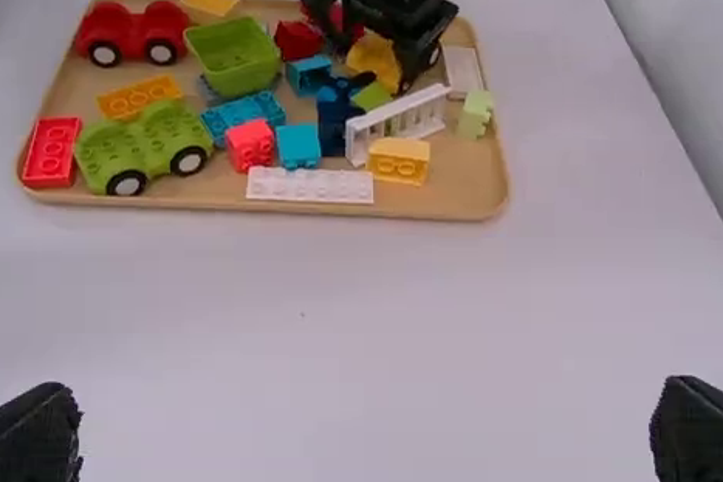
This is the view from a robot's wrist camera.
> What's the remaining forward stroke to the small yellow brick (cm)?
36.7
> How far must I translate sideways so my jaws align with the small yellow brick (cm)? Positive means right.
2.3
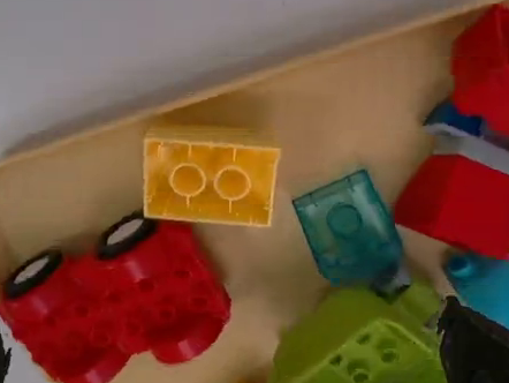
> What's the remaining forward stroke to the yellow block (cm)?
7.8
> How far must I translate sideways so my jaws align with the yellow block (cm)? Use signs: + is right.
-0.4
